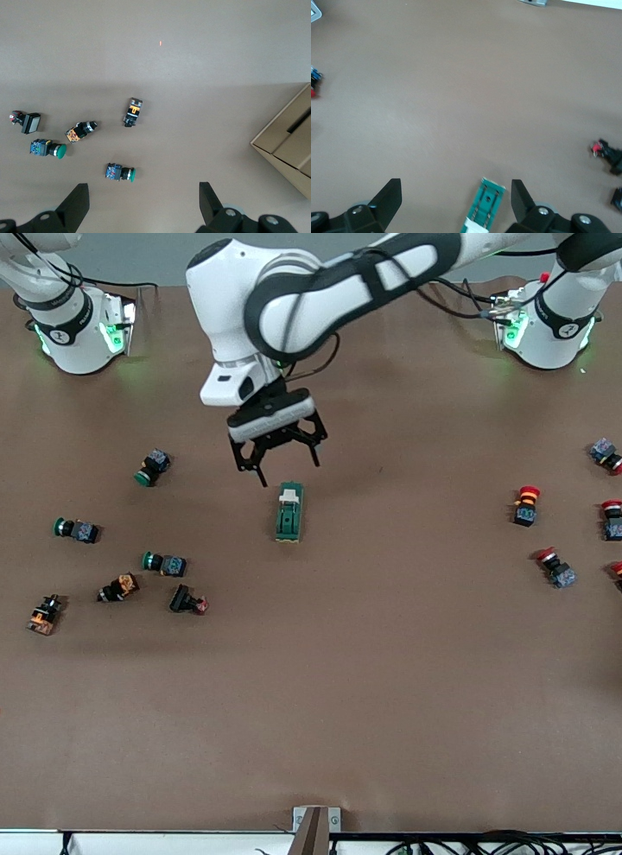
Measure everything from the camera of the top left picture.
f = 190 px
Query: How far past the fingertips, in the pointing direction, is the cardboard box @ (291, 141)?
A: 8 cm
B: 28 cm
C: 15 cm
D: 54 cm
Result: B: 28 cm
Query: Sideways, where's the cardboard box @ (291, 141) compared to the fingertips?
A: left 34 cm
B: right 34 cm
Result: B: right 34 cm
